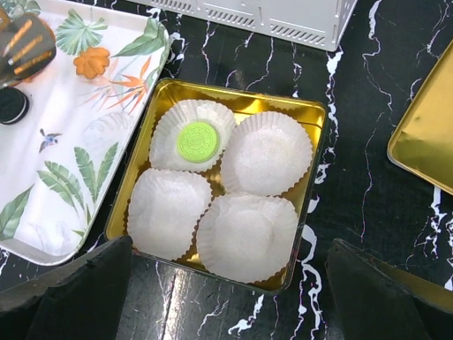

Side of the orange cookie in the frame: left.
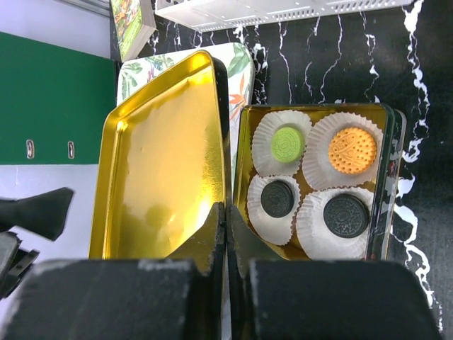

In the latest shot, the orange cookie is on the right.
